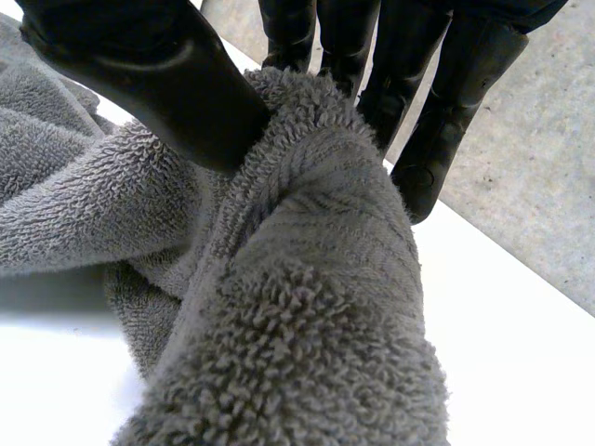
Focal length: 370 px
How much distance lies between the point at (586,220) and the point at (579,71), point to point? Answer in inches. 8.6
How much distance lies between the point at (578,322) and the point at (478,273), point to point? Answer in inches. 6.8
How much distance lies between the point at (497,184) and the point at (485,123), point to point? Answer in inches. 4.1
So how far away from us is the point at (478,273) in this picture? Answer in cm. 49.4
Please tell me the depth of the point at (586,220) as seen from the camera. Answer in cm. 54.4
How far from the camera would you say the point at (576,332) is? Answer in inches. 19.3
